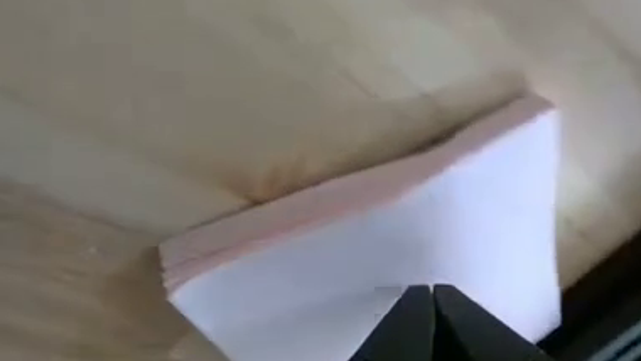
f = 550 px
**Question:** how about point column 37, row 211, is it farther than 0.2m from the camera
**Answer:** Nope

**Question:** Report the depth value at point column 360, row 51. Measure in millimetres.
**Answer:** 91mm

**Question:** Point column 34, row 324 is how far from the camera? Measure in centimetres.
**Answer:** 10.9cm

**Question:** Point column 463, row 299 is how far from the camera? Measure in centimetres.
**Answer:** 9.4cm

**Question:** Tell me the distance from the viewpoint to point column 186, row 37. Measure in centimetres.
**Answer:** 8.3cm

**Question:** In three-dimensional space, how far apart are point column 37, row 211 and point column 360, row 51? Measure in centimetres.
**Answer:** 5.9cm

